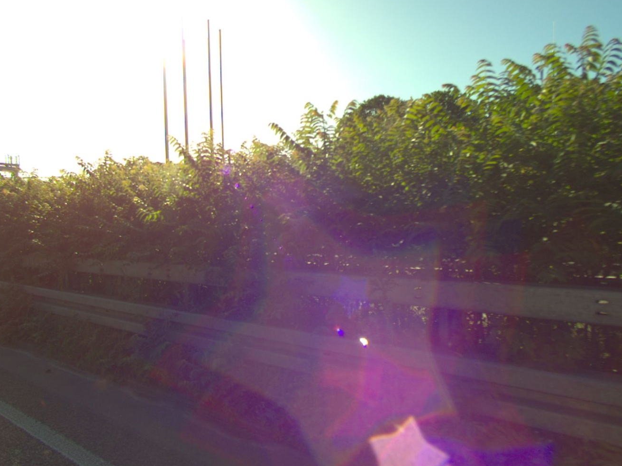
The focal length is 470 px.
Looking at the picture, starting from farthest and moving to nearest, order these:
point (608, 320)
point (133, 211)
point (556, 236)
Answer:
point (133, 211) > point (556, 236) > point (608, 320)

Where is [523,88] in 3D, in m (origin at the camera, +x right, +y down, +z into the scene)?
(1.76, -1.18, 4.14)

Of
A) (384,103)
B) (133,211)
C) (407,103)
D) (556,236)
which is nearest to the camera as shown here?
(556,236)

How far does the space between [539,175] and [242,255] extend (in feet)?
7.35

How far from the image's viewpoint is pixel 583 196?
293cm

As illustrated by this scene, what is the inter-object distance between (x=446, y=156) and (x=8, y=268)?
6.66m

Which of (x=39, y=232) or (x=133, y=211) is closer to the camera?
(x=133, y=211)

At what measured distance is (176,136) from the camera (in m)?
4.30

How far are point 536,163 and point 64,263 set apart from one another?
548 centimetres

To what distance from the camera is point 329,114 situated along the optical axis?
12.5 feet

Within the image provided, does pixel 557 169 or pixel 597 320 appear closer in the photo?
pixel 597 320

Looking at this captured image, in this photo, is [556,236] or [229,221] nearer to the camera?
[556,236]

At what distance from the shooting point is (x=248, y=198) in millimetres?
4363

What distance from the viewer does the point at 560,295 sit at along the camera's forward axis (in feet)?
8.98

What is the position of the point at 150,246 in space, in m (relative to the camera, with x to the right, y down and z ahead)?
(-1.91, 0.15, 5.48)

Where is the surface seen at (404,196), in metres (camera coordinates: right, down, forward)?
(0.68, -0.26, 3.56)

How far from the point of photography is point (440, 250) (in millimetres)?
3283

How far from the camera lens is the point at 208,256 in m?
4.54

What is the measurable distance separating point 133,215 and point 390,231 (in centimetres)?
318

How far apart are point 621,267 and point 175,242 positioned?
142 inches

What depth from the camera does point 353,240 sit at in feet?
11.9

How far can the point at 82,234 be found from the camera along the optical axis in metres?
6.12

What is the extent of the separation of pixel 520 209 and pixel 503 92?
3.65 feet
